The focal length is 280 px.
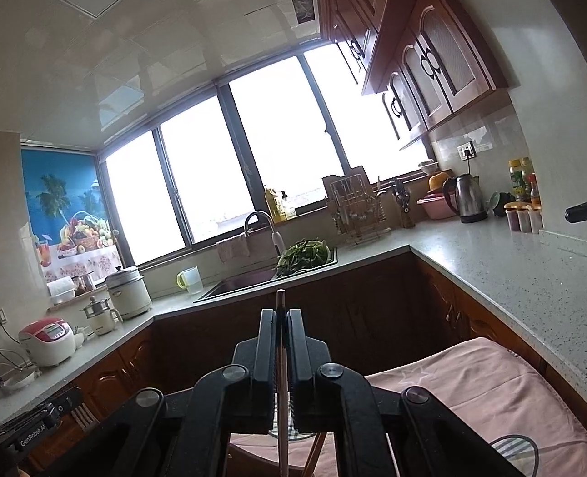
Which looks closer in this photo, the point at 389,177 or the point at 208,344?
the point at 208,344

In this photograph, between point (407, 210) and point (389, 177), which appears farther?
point (389, 177)

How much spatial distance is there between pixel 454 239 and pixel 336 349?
0.765 meters

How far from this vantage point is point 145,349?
1282 mm

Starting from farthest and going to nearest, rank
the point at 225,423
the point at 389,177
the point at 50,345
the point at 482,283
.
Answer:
the point at 389,177
the point at 50,345
the point at 482,283
the point at 225,423

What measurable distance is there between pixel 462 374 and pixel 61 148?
2.753 meters

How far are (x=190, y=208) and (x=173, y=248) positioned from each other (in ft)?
1.206

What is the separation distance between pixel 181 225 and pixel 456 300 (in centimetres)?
199.8

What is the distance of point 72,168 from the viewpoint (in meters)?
1.770

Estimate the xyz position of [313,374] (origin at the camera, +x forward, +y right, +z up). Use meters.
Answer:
(0.079, 0.007, -0.042)

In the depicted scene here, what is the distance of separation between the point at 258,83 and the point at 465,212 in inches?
67.61

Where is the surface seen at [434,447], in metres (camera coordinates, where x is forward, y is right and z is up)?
(0.046, 0.035, -0.049)

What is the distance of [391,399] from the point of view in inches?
2.71

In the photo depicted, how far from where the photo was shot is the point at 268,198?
72.35 inches

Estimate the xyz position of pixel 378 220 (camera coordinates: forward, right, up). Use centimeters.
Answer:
(157.0, 49.2, 10.3)

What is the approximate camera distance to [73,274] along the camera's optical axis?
1.571m

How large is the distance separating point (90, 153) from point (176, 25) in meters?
1.598

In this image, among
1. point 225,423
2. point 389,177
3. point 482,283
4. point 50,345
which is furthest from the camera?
point 389,177

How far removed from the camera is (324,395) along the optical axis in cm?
7.2

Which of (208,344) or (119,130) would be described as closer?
(208,344)

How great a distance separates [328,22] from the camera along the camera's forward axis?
1.431 meters

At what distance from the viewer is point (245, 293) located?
1.323 m

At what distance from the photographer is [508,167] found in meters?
0.944
